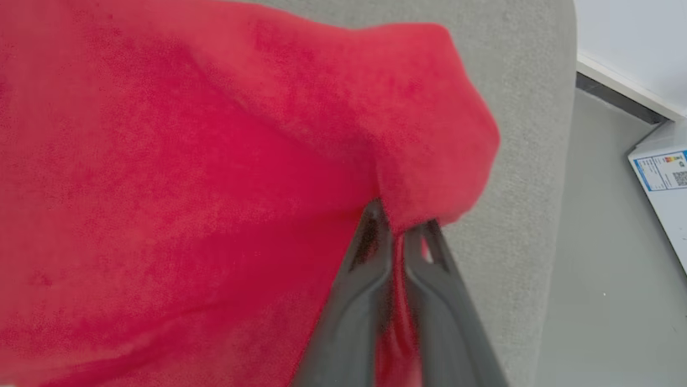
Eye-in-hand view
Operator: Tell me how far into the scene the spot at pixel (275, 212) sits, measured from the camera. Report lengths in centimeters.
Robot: 16.4
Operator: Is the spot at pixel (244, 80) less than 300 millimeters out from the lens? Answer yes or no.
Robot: Yes
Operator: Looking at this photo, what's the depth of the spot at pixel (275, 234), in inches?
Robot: 6.5
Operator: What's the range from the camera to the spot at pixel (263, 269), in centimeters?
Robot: 16.5
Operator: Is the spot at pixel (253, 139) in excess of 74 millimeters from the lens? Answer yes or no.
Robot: Yes
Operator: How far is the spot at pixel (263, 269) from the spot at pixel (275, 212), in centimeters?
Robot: 2.3
